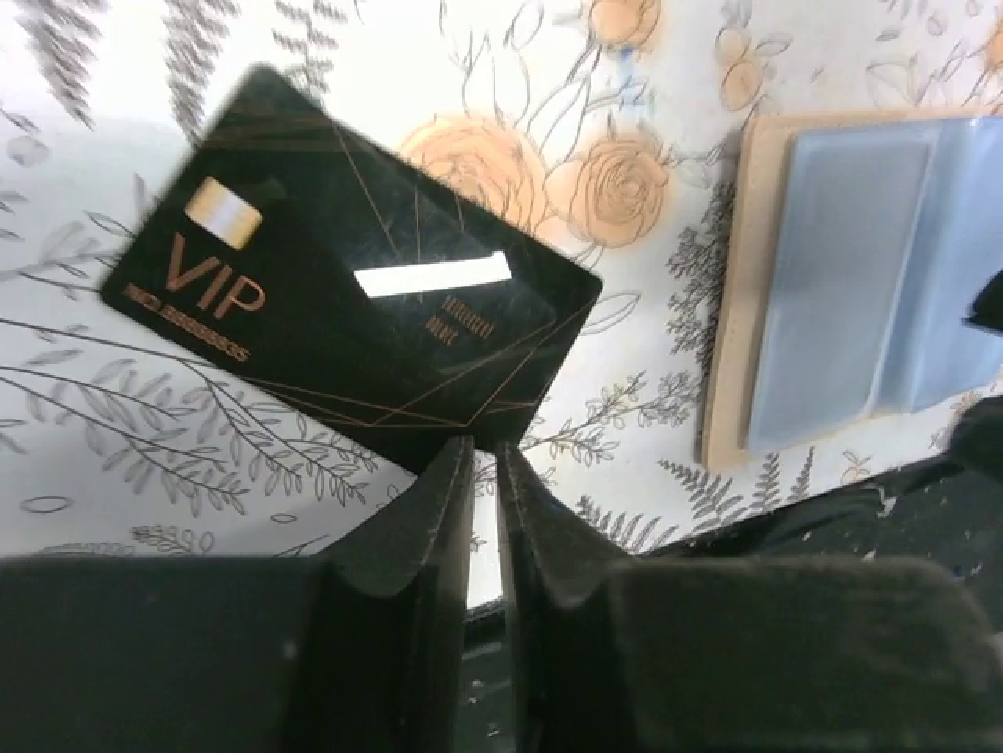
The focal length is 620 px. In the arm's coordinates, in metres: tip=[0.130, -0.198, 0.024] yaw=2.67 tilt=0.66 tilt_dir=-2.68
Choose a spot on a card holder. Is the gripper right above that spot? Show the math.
Card holder: pixel (889, 250)
Spot straight below the gripper: (482, 456)
Offset right in the image ≈ 0.134 m
Offset up in the image ≈ 0.043 m
Image right, in the arm's axes = (cos(yaw), sin(yaw)) = (cos(2.67), sin(2.67)) = (-0.891, 0.454)
Image up, in the arm's axes = (-sin(yaw), cos(yaw)) = (-0.454, -0.891)
Move = offset right * image right + offset up * image up = 0.134 * (-0.891, 0.454) + 0.043 * (-0.454, -0.891) = (-0.139, 0.023) m
Goal = tip + move = (0.130, -0.198) + (-0.139, 0.023) = (-0.009, -0.175) m
Length of the move = sqrt((-0.139)^2 + 0.023^2) = 0.141 m
Lined up (within 0.02 m)? 0.141 >= 0.02, so no
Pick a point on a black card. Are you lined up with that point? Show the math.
Black card: pixel (304, 259)
Spot straight below the gripper: (482, 456)
Offset right in the image ≈ -0.036 m
Offset up in the image ≈ 0.049 m
Image right, in the arm's axes = (cos(yaw), sin(yaw)) = (cos(2.67), sin(2.67)) = (-0.891, 0.454)
Image up, in the arm's axes = (-sin(yaw), cos(yaw)) = (-0.454, -0.891)
Move = offset right * image right + offset up * image up = -0.036 * (-0.891, 0.454) + 0.049 * (-0.454, -0.891) = (0.010, -0.060) m
Goal = tip + move = (0.130, -0.198) + (0.010, -0.060) = (0.140, -0.258) m
Length of the move = sqrt(0.010^2 + (-0.060)^2) = 0.061 m
Lined up (within 0.02 m)? 0.061 >= 0.02, so no
